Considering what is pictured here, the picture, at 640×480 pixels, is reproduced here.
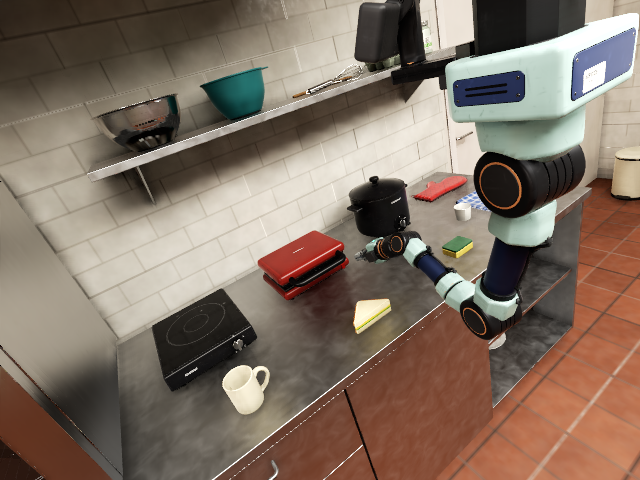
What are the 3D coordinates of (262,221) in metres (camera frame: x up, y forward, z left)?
(0.083, 1.497, 0.257)

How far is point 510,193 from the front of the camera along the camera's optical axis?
500mm

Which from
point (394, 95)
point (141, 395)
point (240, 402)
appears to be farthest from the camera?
point (394, 95)

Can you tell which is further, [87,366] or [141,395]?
[141,395]

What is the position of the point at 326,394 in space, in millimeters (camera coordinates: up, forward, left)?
(-394, 855, -17)

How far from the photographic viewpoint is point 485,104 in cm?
44.0

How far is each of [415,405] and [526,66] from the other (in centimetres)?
103.0

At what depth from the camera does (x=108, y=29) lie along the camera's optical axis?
1.056m

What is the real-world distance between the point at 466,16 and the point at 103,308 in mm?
2358

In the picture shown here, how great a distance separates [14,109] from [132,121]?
1.283 ft

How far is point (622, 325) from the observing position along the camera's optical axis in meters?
1.772

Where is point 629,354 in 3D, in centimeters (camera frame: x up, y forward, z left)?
(-55.6, 162.7, -150.2)

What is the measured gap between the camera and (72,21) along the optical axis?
3.307ft

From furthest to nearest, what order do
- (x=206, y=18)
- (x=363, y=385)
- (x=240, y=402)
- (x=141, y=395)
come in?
(x=206, y=18) > (x=141, y=395) > (x=363, y=385) > (x=240, y=402)

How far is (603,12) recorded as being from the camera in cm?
252.9

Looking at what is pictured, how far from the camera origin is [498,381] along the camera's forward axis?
156.4cm

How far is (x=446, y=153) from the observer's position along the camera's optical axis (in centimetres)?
201.2

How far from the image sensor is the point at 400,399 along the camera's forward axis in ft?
3.418

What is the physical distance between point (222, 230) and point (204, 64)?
629 mm

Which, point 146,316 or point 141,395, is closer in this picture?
point 141,395

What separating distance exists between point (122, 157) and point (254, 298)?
669mm

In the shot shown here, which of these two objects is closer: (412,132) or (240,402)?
(240,402)

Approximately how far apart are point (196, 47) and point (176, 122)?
14.36 inches
